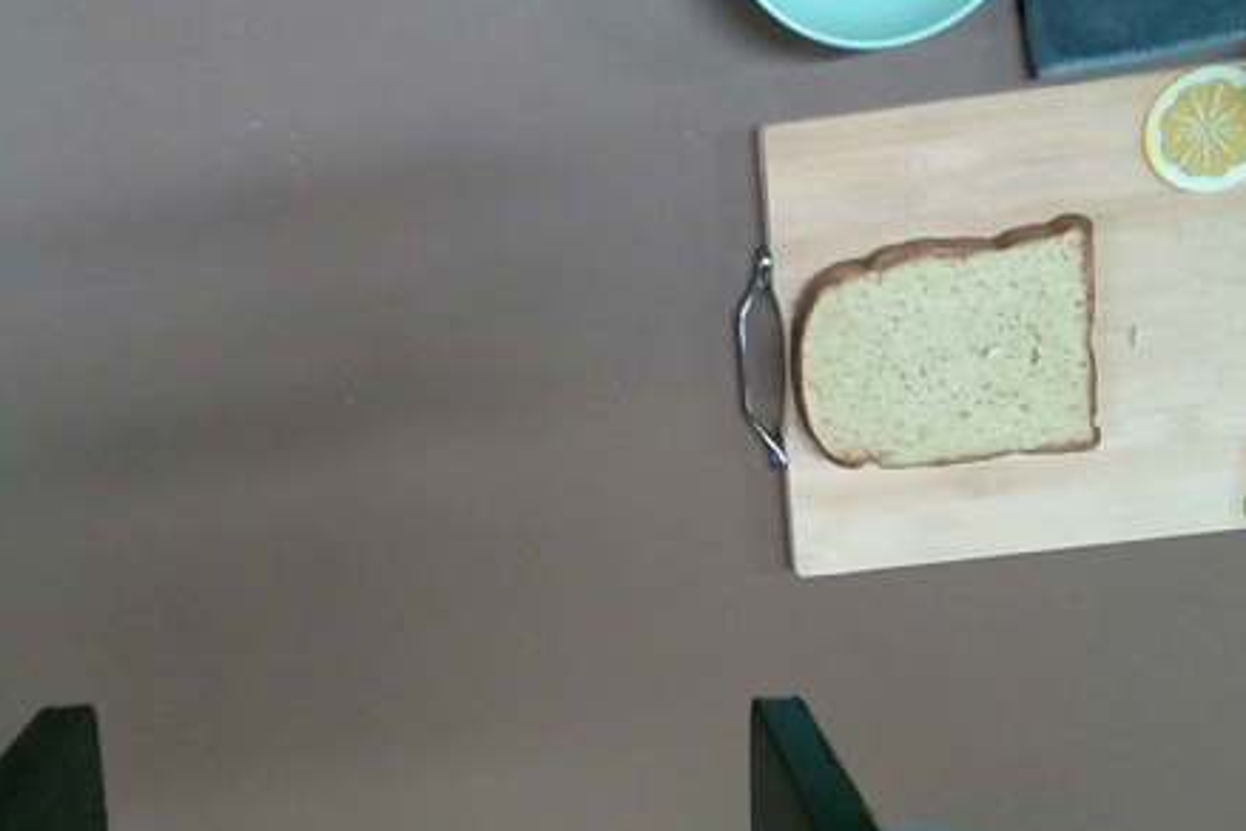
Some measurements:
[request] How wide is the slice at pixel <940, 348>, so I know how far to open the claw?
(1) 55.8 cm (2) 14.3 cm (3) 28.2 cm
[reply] (2) 14.3 cm
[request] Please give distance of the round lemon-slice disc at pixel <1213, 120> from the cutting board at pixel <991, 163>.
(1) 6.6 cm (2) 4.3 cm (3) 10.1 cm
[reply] (3) 10.1 cm
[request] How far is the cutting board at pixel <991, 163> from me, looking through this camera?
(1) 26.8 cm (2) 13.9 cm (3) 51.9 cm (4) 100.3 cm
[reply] (3) 51.9 cm
